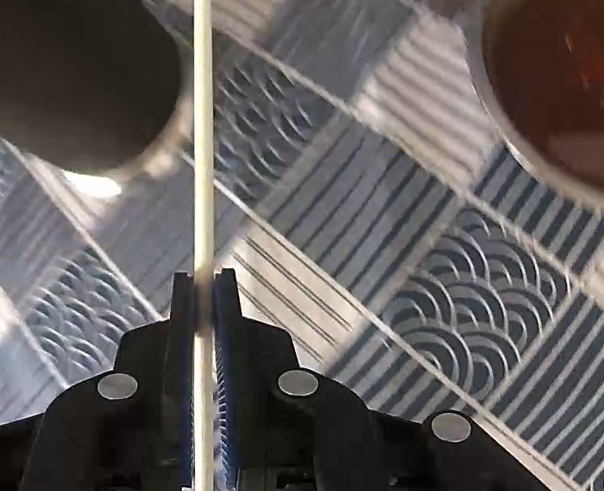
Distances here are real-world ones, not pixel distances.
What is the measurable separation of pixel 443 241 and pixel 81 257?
200 mm

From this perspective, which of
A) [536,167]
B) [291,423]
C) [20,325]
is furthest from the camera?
[20,325]

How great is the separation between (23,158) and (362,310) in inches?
9.43

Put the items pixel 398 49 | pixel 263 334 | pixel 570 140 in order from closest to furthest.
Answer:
pixel 263 334
pixel 570 140
pixel 398 49

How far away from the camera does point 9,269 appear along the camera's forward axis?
28.4cm

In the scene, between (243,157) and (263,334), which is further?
(243,157)

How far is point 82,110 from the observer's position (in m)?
0.202

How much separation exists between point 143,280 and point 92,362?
58mm

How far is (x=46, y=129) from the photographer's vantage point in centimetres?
20.0

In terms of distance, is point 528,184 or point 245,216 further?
point 245,216

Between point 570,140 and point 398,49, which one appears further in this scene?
point 398,49

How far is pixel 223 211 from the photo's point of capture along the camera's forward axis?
25.9 centimetres

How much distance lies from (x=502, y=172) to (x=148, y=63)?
0.598ft

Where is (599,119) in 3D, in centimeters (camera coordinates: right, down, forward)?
(15.0, -5.3, 21.0)

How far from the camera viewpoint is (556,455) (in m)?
0.204

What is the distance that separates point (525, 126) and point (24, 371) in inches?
12.19

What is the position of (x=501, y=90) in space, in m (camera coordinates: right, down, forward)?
(0.095, -0.066, 0.209)

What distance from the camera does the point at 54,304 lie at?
27.2cm

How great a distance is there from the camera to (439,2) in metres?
0.249

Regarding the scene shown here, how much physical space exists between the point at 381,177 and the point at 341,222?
0.030 m

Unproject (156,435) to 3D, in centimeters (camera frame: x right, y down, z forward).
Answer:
(-2.2, 3.1, 7.4)

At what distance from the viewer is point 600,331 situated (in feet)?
0.685

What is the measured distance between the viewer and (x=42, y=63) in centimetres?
16.6
